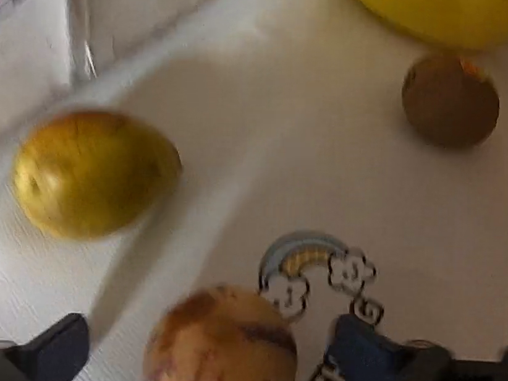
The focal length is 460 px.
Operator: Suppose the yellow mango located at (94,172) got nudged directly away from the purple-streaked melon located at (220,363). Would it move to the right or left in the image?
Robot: Left.
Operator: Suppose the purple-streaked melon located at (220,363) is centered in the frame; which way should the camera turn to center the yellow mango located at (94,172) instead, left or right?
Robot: Left.
